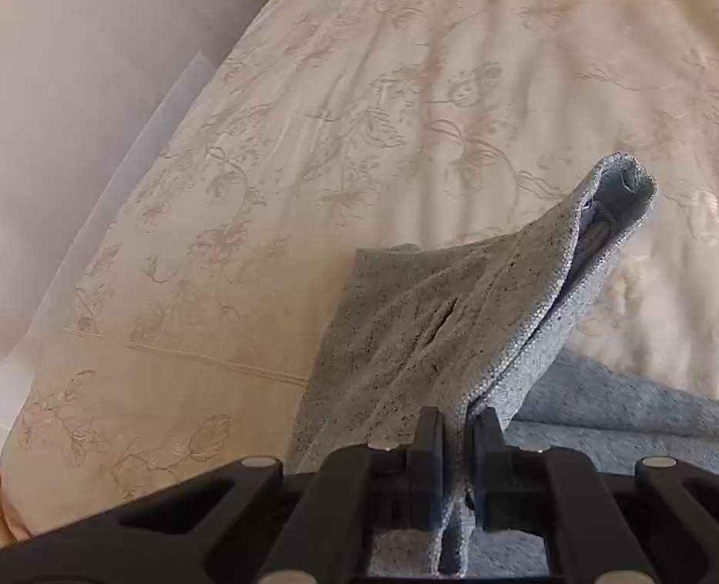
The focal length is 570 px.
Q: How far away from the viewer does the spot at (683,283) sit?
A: 310 millimeters
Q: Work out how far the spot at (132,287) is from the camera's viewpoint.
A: 677 millimeters
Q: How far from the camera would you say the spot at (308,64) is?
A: 731 millimeters
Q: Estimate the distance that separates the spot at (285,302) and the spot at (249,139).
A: 288 millimeters
